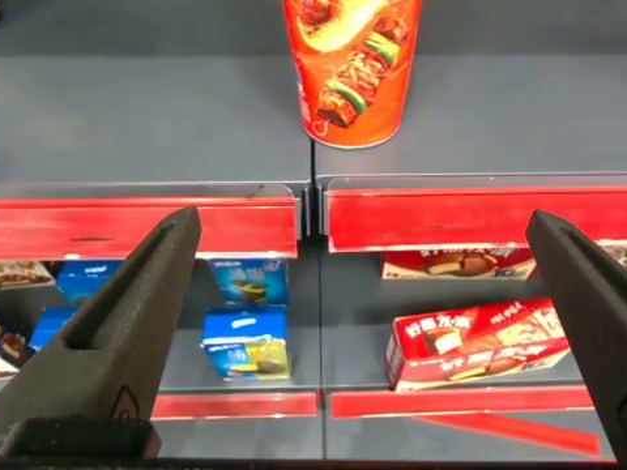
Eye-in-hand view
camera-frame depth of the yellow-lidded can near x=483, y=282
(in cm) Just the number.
not in this picture
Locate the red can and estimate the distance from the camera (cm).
x=352, y=65, 24.5 centimetres
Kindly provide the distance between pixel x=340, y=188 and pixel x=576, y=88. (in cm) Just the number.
20.3
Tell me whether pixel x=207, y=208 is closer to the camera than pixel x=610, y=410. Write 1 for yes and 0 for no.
0
